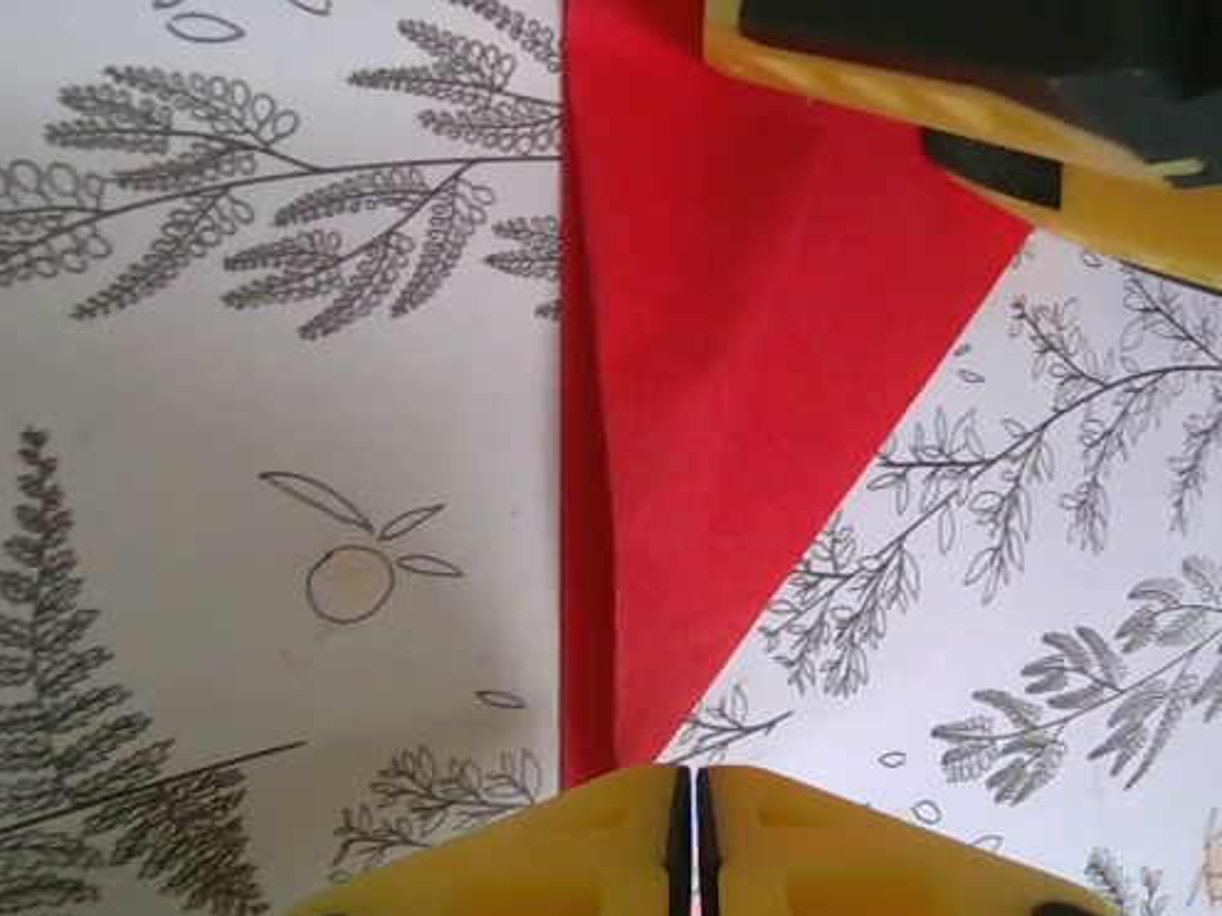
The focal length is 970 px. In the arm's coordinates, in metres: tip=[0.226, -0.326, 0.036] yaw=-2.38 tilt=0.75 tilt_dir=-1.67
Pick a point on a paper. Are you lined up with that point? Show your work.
Paper: at (719, 354)
Going straight down, the gripper lands at: (584, 751)
Gap right in the picture ≈ 0.018 m
Gap up in the picture ≈ 0.046 m
Picture right, in the arm's axes = (cos(yaw), sin(yaw)) = (cos(-2.38), sin(-2.38)) = (-0.724, -0.690)
Picture up, in the arm's axes = (-sin(yaw), cos(yaw)) = (0.690, -0.724)
Move = gap right × picture right + gap up × picture up = 0.018 × (-0.724, -0.690) + 0.046 × (0.690, -0.724) = (0.019, -0.046) m
Target = tip + move = (0.226, -0.326) + (0.019, -0.046) = (0.245, -0.372) m
Distance to move = √(0.019² + (-0.046)²) = 0.050 m
Lined up (within 0.02 m)? 0.050 ≥ 0.02, so no
